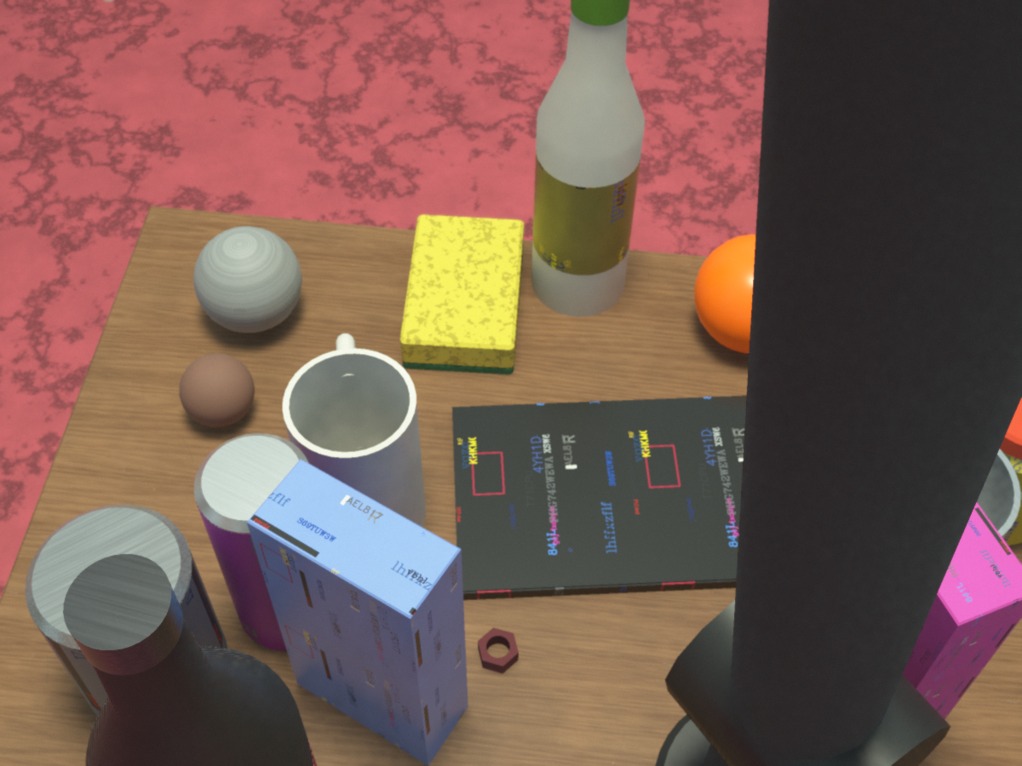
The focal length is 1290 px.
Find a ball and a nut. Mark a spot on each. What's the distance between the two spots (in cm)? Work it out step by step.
Ball: pixel (216, 390), depth ≈ 72.8 cm
Nut: pixel (497, 638), depth ≈ 67.6 cm
Offset in the image plane ≈ 20.6 cm
Depth offset = 72.8 − 67.6 = 5.2 cm
Total distance = √(offset in the image plane² + depth offset²) = √(20.6² + 5.2²) = 21.2 cm
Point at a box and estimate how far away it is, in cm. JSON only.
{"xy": [366, 608], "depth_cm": 52.4}
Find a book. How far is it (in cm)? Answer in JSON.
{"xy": [598, 496], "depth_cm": 72.4}
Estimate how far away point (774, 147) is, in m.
0.213
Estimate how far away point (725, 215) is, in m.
1.694
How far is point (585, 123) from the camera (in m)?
0.689
